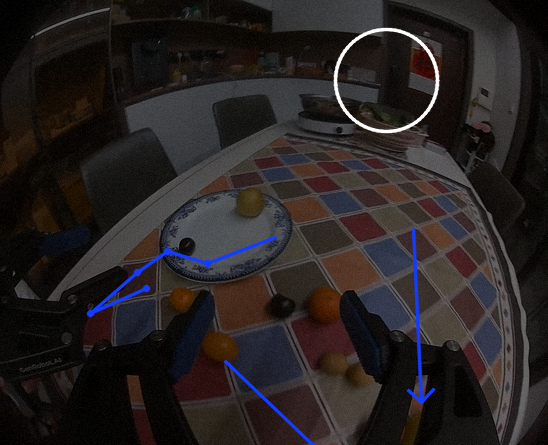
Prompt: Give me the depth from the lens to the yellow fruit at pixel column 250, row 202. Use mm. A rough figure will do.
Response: It's 335 mm away.

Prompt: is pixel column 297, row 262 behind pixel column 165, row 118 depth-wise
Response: No

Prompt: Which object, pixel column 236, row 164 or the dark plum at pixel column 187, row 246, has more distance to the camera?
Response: Pixel column 236, row 164 is the more distant one.

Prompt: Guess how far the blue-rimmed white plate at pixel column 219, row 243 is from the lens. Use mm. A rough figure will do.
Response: 317 mm or so.

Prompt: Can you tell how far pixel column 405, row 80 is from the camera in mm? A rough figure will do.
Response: I'd estimate 1413 mm.

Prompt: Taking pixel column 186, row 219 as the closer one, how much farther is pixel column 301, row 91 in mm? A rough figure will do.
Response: Looks like 1262 mm.

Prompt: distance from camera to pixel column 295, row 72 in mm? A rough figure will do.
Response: That's 1597 mm.

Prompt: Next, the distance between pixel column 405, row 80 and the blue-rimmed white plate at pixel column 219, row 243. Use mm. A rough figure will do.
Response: It's about 2386 mm.

